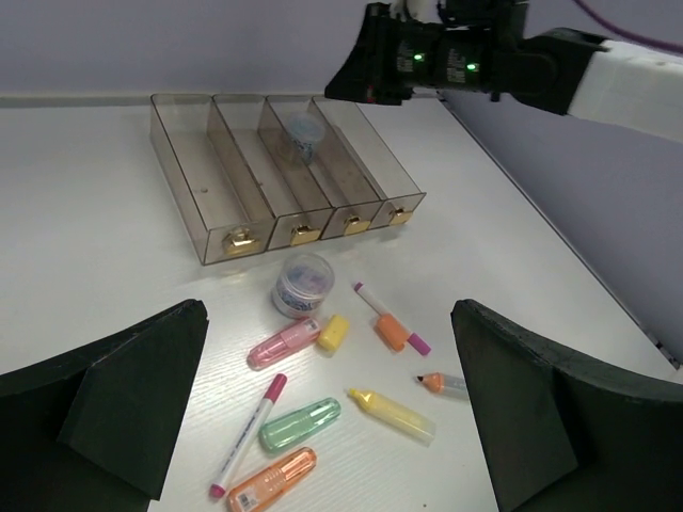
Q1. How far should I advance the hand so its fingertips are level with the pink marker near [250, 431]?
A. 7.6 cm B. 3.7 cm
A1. B

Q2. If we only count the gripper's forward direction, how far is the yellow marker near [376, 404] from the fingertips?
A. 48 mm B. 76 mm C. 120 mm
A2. B

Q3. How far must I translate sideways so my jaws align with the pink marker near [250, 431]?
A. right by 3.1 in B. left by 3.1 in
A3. B

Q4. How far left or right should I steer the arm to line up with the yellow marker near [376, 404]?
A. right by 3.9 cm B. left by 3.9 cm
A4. A

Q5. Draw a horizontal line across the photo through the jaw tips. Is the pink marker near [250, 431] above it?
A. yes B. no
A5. B

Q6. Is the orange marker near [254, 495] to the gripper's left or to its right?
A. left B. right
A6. A

